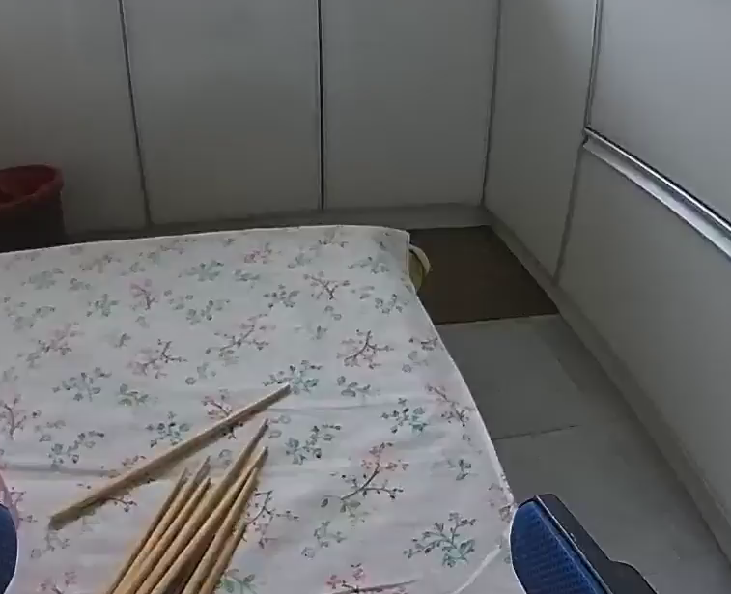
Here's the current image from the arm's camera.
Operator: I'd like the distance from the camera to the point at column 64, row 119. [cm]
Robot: Roughly 109.9 cm.
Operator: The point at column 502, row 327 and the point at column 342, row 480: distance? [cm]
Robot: Roughly 79.5 cm.
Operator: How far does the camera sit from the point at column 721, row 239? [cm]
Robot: Roughly 68.4 cm.
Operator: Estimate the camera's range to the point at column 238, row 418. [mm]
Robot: Roughly 486 mm.
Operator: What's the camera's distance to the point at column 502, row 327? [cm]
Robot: Roughly 117.3 cm.
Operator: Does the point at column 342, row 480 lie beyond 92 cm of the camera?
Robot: No.
